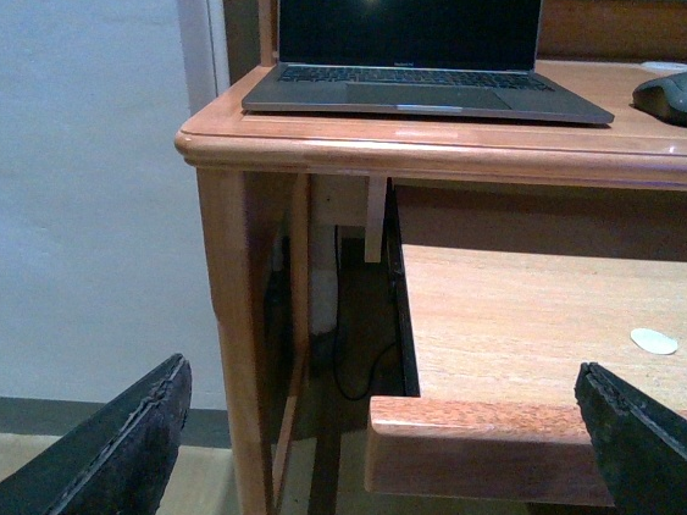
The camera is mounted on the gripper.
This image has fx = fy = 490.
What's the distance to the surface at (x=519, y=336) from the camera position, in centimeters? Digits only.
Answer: 29
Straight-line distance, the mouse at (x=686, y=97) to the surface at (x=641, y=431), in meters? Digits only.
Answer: 0.42
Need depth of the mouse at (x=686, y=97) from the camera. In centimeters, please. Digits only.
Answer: 40
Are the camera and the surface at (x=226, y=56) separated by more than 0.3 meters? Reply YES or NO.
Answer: YES
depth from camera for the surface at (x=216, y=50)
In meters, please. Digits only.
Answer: 0.60
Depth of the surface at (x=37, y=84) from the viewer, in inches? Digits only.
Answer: 24
